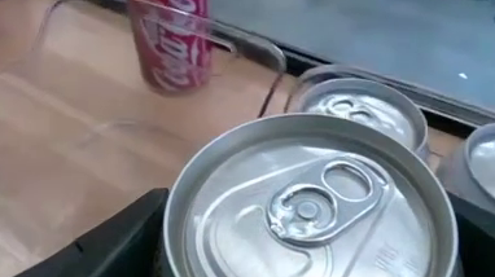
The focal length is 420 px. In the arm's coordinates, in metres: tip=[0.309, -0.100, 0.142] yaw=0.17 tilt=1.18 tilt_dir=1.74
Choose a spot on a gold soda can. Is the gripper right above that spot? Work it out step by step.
Gold soda can: at (305, 231)
Going straight down, the gripper lands at: (314, 215)
Error right in the picture ≈ -0.004 m
Error up in the picture ≈ -0.020 m
Picture right, in the arm's axes = (cos(yaw), sin(yaw)) = (cos(0.17), sin(0.17)) = (0.986, 0.169)
Picture up, in the arm's axes = (-sin(yaw), cos(yaw)) = (-0.169, 0.986)
Move = error right × picture right + error up × picture up = -0.004 × (0.986, 0.169) + (-0.020) × (-0.169, 0.986) = (-0.001, -0.020) m
New position = tip + move = (0.309, -0.100) + (-0.001, -0.020) = (0.308, -0.120) m
Distance to move = √((-0.001)² + (-0.020)²) = 0.02002 m
Lined up (within 0.02 m)? 0.02002 ≥ 0.02, so no
